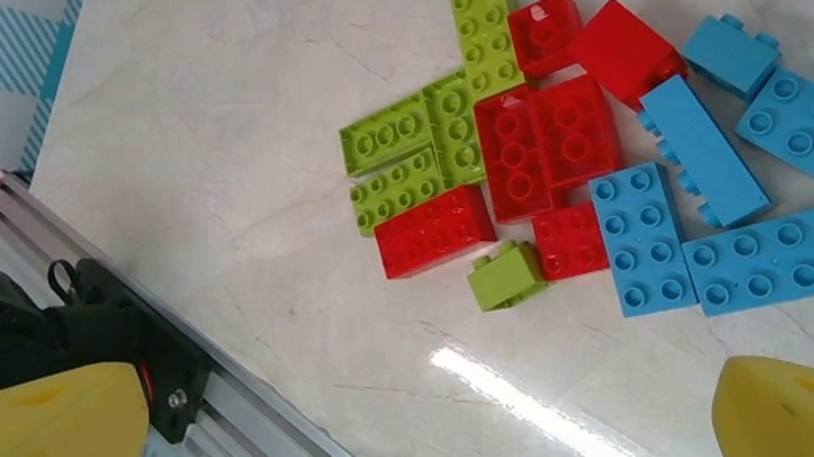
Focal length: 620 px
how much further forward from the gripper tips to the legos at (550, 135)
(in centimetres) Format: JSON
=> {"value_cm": 20.6}
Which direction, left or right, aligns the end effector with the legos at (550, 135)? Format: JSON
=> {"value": "right"}
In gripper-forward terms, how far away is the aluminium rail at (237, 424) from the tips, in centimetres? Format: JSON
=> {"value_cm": 23.0}
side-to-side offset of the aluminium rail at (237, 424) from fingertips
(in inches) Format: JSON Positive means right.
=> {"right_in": -5.0}
